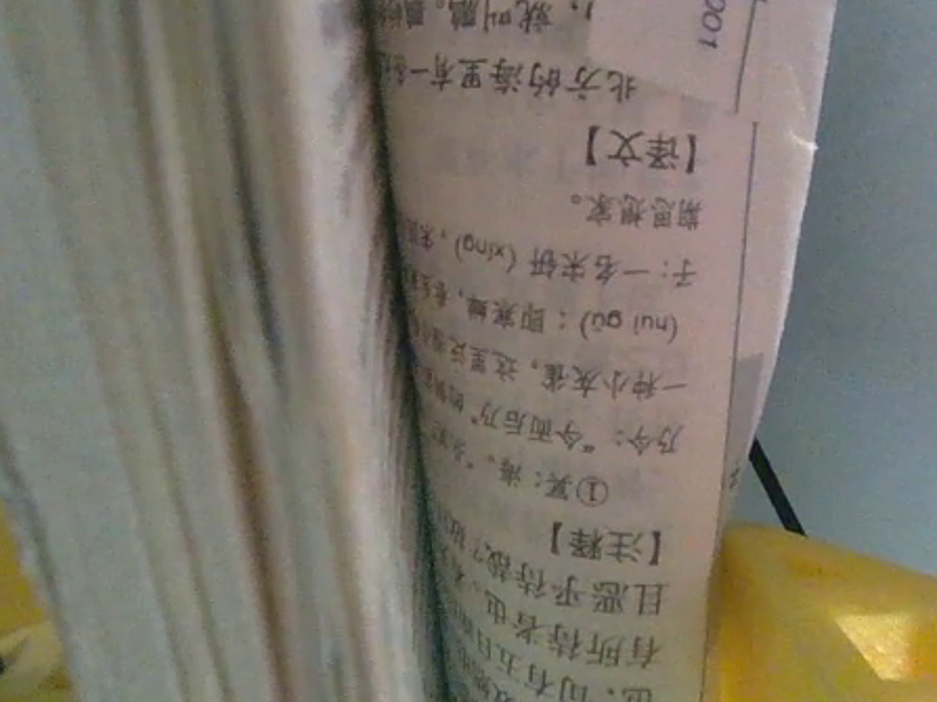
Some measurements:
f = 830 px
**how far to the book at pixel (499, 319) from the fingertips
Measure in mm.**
37 mm

